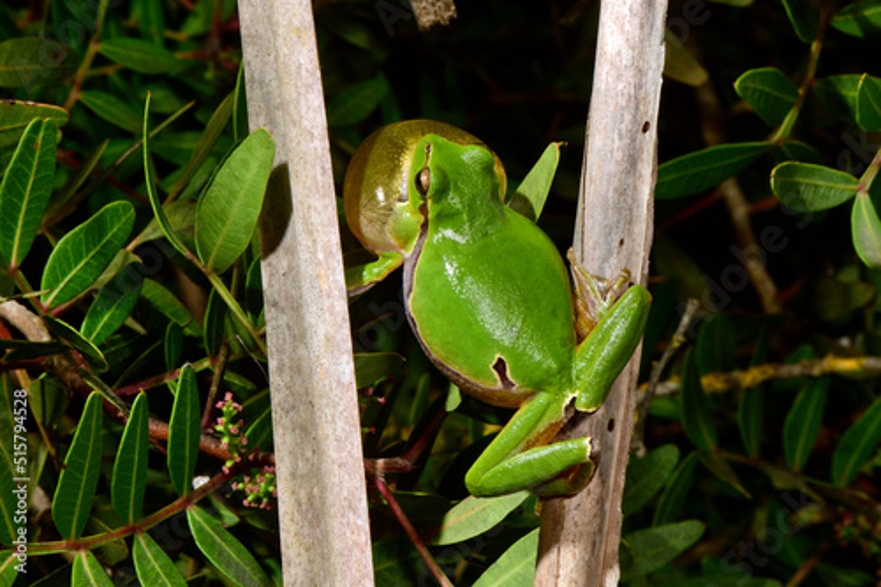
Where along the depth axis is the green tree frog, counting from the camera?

16.6 centimeters.

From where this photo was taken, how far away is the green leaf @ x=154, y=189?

15.6 centimeters.

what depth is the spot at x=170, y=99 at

22.3 centimeters.

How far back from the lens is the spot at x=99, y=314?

16.7 centimeters.

